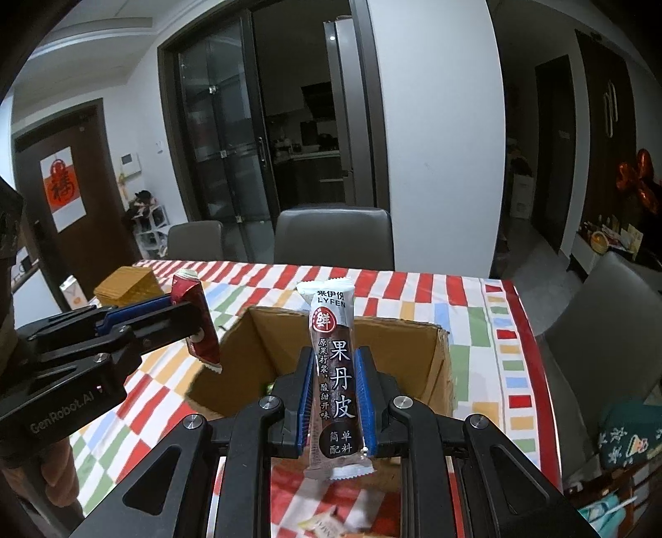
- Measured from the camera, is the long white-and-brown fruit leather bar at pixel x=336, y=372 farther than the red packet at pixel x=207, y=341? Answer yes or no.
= no
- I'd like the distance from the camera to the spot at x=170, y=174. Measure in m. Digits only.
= 1.58
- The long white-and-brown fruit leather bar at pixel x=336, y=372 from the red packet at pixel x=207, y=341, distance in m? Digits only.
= 0.08
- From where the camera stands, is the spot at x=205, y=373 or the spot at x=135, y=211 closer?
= spot at x=205, y=373
